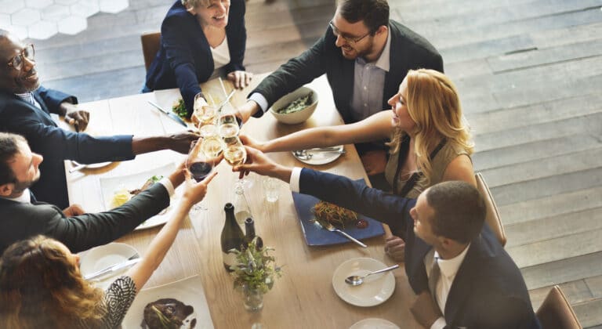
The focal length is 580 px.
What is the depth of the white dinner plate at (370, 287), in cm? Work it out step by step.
Opposite edges: (331, 282), (395, 282)
Real size parallel to the image plane ~ 22.5 cm
Size in pixels = 395 - 331 = 64 px
Depth = focal length * real size / size in pixels = 580 * 22.5 / 64 = 203.9 cm
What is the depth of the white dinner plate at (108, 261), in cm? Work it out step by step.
Opposite edges: (86, 277), (129, 244)
Real size parallel to the image plane ~ 20.0 cm
Size in pixels = sqrt((129 - 86)**2 + (277 - 244)**2) = 54 px
Depth = focal length * real size / size in pixels = 580 * 20.0 / 54 = 214.8 cm
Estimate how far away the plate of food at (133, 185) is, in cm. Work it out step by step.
Opposite edges: (103, 205), (171, 206)
Real size parallel to the image plane ~ 28.1 cm
Size in pixels = sqrt((171 - 103)**2 + (206 - 205)**2) = 68 px
Depth = focal length * real size / size in pixels = 580 * 28.1 / 68 = 239.7 cm
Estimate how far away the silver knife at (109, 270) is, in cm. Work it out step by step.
Opposite edges: (85, 279), (140, 258)
Real size parallel to the image plane ~ 21.0 cm
Size in pixels = sqrt((140 - 85)**2 + (279 - 258)**2) = 59 px
Depth = focal length * real size / size in pixels = 580 * 21.0 / 59 = 206.4 cm
